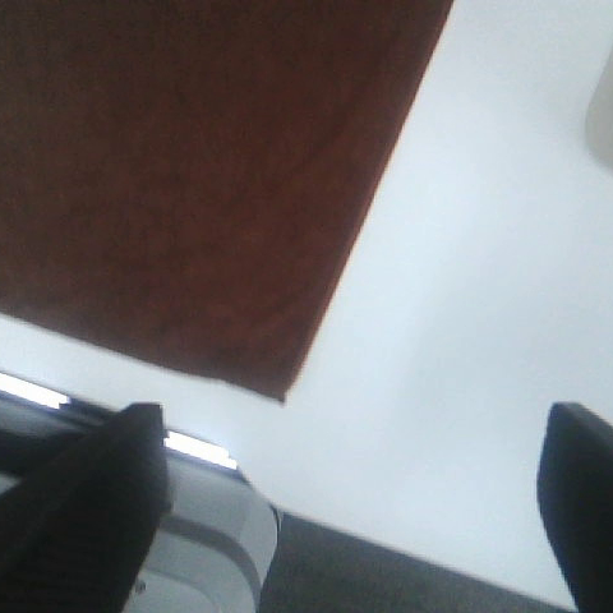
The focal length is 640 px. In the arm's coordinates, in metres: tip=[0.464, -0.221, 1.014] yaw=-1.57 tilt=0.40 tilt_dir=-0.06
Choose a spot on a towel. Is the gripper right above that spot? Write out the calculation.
Towel: at (161, 167)
Going straight down, the gripper lands at: (332, 351)
Gap right in the image ~ -0.104 m
Gap up in the image ~ 0.110 m
Image right, in the arm's axes = (cos(yaw), sin(yaw)) = (cos(-1.57), sin(-1.57)) = (0.001, -1.000)
Image up, in the arm's axes = (-sin(yaw), cos(yaw)) = (1.000, 0.001)
Move = gap right * image right + gap up * image up = -0.104 * (0.001, -1.000) + 0.110 * (1.000, 0.001) = (0.110, 0.104) m
Goal = tip + move = (0.464, -0.221) + (0.110, 0.104) = (0.574, -0.117) m
Distance to move = sqrt(0.110**2 + 0.104**2) = 0.151 m
Lined up (within 0.02 m)? 0.151 >= 0.02, so no
